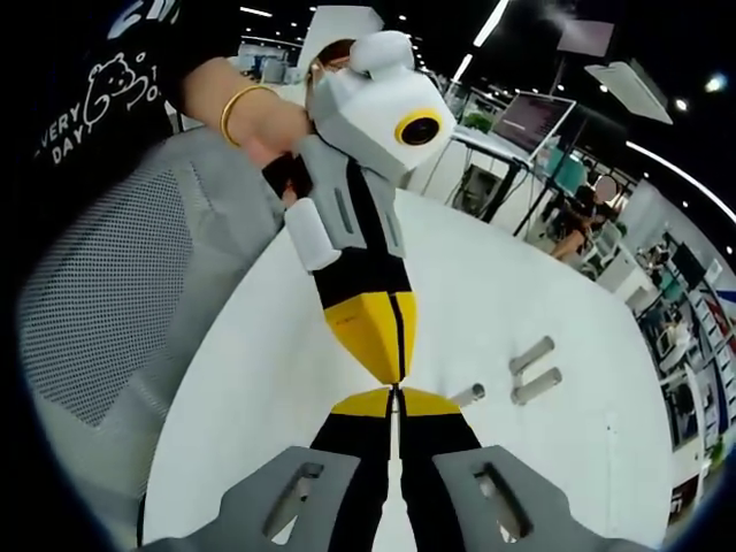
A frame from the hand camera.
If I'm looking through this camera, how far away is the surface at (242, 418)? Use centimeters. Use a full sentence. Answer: The surface at (242, 418) sits 14.9 cm from the camera.
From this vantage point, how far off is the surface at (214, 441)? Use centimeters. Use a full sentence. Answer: The estimated depth of the surface at (214, 441) from the camera is 12.5 cm.
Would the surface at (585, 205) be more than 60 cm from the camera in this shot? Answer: Yes.
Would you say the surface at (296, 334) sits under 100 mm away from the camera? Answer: No.
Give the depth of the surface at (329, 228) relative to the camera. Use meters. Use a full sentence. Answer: The surface at (329, 228) appears at a camera distance of 0.103 m.
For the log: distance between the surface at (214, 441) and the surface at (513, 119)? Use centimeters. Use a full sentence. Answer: In the real scene, the surface at (214, 441) and the surface at (513, 119) are separated by 97.6 cm, point to point.
